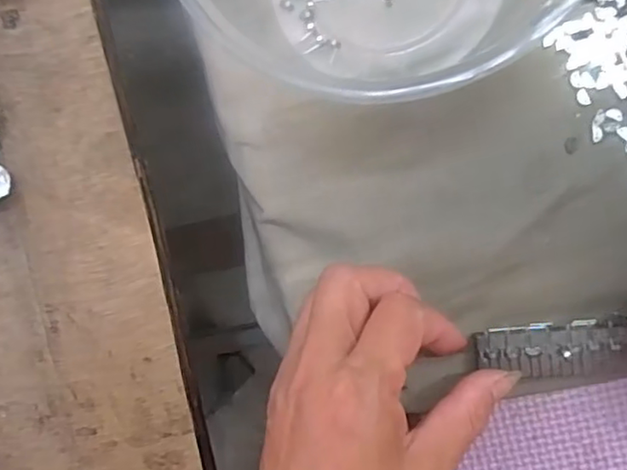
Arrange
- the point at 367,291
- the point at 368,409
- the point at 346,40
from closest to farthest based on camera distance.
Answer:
the point at 368,409
the point at 367,291
the point at 346,40

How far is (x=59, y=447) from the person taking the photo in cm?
25.5

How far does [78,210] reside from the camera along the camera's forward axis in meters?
0.25

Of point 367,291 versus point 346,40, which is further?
point 346,40

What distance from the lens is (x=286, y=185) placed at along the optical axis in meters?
0.27

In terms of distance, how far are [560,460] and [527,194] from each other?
11.4 centimetres

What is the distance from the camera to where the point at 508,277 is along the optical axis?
253 millimetres

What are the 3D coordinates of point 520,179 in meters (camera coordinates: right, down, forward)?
(0.084, -0.022, 0.253)

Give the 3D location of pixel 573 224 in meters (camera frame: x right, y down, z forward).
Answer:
(0.106, -0.004, 0.252)

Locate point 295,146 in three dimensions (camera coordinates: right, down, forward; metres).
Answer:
(-0.008, -0.038, 0.267)

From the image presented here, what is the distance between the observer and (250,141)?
0.28 meters

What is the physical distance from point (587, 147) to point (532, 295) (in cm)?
6.3

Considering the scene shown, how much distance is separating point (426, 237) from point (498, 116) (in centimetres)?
5.7

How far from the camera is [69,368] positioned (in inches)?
9.97

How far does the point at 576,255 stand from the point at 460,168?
59 mm

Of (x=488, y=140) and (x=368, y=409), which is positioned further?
(x=488, y=140)

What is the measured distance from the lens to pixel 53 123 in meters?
0.25

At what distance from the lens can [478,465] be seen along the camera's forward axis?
26.3 cm

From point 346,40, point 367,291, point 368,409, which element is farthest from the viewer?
point 346,40

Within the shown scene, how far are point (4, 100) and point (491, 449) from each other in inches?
9.88

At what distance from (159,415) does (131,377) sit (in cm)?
1.9

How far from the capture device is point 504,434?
0.26m
